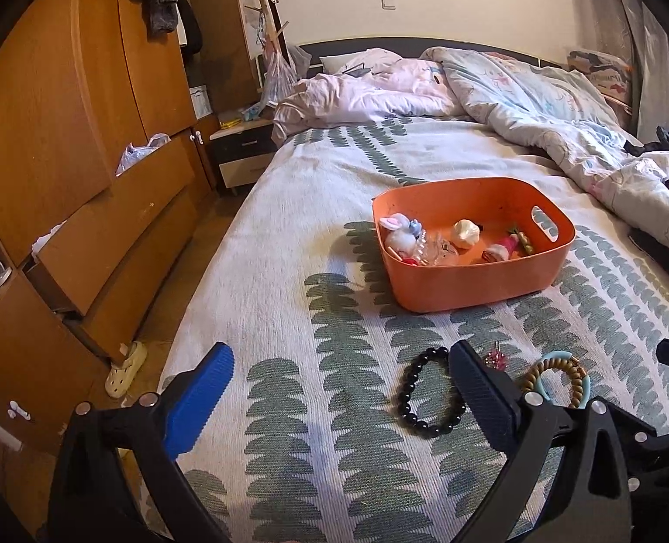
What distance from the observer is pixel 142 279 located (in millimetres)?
773

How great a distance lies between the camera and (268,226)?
391 millimetres

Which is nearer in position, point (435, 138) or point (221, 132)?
point (435, 138)

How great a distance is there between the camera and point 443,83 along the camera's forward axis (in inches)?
34.16

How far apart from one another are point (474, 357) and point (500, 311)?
0.177m

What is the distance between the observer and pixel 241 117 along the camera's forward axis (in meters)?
1.473

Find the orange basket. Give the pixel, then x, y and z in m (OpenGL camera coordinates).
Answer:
(474, 285), at (0.115, -0.011, -0.201)

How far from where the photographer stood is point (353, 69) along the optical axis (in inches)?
38.83

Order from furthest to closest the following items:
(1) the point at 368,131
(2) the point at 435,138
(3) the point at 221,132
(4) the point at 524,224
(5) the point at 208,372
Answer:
1. (3) the point at 221,132
2. (1) the point at 368,131
3. (2) the point at 435,138
4. (4) the point at 524,224
5. (5) the point at 208,372

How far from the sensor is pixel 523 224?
10.86 inches

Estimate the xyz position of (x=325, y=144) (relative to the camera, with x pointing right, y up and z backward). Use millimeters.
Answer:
(-24, 347, -682)

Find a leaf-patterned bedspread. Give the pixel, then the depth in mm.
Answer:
(291, 254), 323 mm

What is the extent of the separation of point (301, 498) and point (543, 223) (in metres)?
0.400

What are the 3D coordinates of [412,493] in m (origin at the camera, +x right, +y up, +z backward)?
(0.049, -0.140, -0.122)

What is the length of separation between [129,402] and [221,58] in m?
1.888

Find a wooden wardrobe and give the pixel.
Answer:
[73,114]

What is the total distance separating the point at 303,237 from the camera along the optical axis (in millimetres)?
347

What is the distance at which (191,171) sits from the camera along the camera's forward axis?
103.1cm

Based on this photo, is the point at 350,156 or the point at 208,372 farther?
the point at 350,156

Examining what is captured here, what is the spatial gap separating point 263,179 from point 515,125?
70.9 cm
